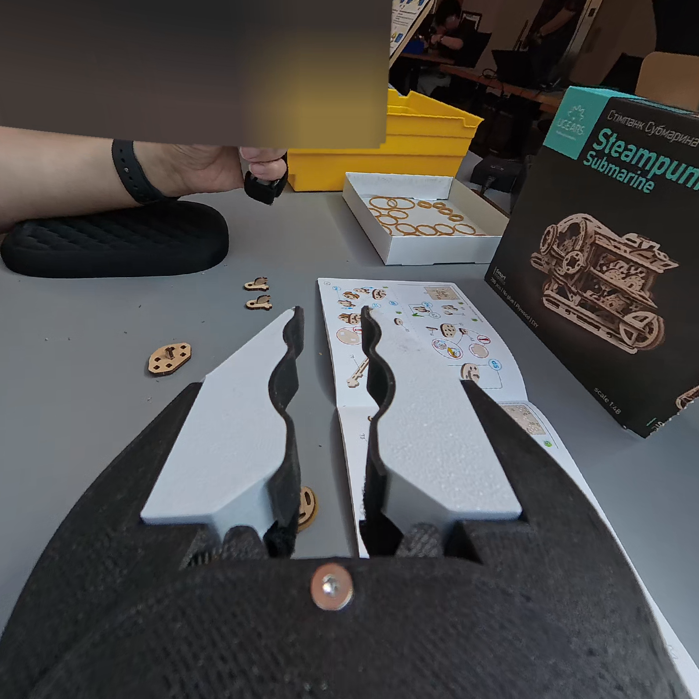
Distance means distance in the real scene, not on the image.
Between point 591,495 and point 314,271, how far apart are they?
0.898 feet

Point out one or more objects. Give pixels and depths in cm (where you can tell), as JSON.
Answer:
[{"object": "peg", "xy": [169, 358], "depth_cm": 23.6}, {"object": "kit box", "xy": [623, 261], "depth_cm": 24.1}, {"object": "grey table", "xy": [76, 375], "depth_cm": 22.1}, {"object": "yellow bin", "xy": [395, 147]}, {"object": "open booklet", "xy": [418, 329]}]

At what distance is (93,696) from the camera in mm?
41

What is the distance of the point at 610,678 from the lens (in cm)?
4.4

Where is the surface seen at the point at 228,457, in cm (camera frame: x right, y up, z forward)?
(-2.5, -2.2, 7.4)

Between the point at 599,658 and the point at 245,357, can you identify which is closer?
the point at 599,658

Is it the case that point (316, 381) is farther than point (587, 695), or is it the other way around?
point (316, 381)

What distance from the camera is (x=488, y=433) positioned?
0.081 m

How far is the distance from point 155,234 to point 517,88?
2430 millimetres

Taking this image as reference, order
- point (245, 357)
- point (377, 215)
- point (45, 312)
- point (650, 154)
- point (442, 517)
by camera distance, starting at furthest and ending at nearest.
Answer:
point (377, 215)
point (45, 312)
point (650, 154)
point (245, 357)
point (442, 517)

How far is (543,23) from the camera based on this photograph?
3.481m

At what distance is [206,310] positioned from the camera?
28.3 cm

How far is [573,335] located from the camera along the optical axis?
0.935ft

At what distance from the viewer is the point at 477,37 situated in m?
3.763

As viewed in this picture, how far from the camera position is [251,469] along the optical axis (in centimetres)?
7.1

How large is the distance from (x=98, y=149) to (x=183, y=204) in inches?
3.76

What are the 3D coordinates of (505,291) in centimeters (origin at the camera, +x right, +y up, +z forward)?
(15.2, 5.7, 35.2)
